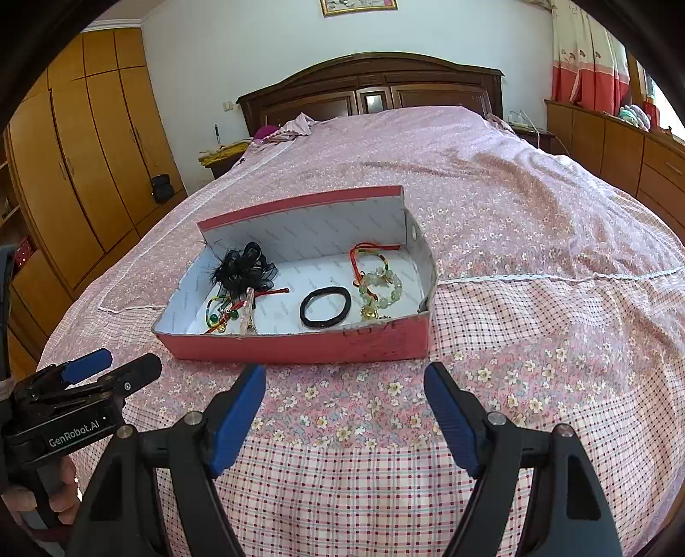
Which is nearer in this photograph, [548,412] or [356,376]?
[548,412]

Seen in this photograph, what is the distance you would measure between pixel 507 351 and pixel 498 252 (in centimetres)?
14.0

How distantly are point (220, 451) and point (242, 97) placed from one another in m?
2.332

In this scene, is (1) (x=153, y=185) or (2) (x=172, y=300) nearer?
(2) (x=172, y=300)

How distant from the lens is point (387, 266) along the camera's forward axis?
0.291 metres

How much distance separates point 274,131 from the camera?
1416 mm

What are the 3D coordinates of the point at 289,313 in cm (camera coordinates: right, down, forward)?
(-5.6, 1.7, 26.9)

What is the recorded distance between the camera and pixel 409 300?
0.249m

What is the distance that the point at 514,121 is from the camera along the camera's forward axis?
1324mm

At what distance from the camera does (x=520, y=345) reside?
0.177 metres

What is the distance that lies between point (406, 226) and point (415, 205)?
137 mm

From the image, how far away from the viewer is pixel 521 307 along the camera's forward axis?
0.684ft

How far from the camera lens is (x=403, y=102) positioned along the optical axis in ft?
4.727

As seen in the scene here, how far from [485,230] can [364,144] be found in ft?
2.642

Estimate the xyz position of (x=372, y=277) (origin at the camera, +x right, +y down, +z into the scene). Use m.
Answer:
(0.031, -0.020, 0.275)

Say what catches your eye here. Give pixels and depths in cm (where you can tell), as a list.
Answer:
- red cardboard box (299, 342): 19.4 cm
- dark wooden headboard (372, 89): 143.5 cm
- black hair tie (302, 308)
- black mesh hair bow (243, 269)

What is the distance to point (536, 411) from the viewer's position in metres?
0.130

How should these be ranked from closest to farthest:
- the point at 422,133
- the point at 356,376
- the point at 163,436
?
1. the point at 163,436
2. the point at 356,376
3. the point at 422,133
